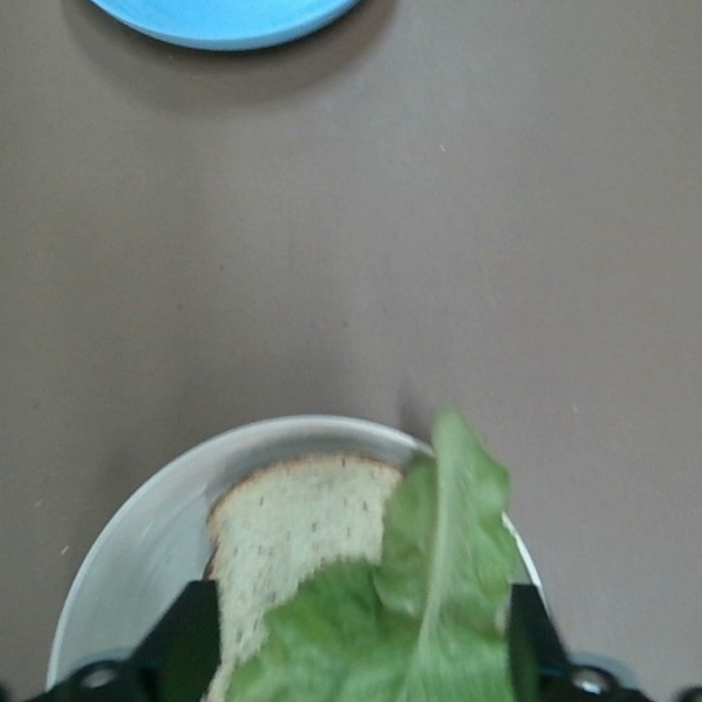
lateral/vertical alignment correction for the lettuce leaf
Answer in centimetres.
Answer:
Right: 0.1 cm / down: 4.1 cm.
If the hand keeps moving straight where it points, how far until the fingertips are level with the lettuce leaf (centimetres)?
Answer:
Approximately 3.9 cm.
